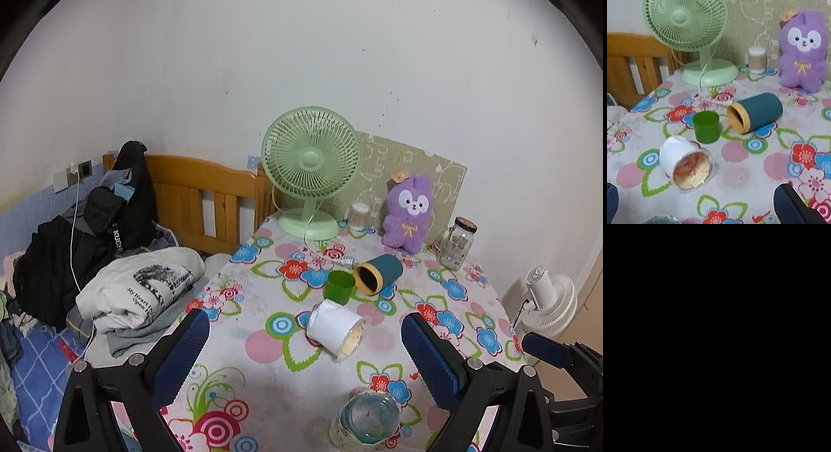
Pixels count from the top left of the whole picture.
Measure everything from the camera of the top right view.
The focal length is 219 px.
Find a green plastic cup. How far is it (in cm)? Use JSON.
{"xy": [706, 126], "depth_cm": 40.8}
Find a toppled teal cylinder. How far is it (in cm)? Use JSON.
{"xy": [755, 111], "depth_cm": 42.0}
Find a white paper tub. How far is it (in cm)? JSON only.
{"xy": [686, 168], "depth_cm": 38.4}
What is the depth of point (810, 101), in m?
0.506
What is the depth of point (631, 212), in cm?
32.4
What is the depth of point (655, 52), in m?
0.787
